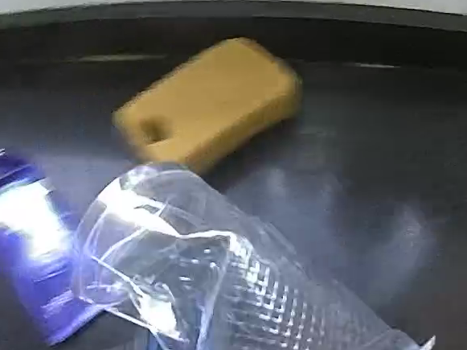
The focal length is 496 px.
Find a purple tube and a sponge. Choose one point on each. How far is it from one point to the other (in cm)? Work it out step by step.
Purple tube: at (23, 234), depth ~ 29.6 cm
Sponge: at (210, 114), depth ~ 29.5 cm
Gap in the image plane ~ 13.7 cm
Depth gap = 29.6 - 29.5 = 0.1 cm
Straight-line distance = sqrt(gap in the image plane**2 + depth gap**2) = sqrt(13.7**2 + 0.1**2) = 13.7 cm
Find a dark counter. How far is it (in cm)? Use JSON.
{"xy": [457, 241], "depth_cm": 25.0}
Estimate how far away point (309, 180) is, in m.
0.29
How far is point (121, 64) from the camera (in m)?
0.38
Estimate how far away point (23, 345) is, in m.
0.27
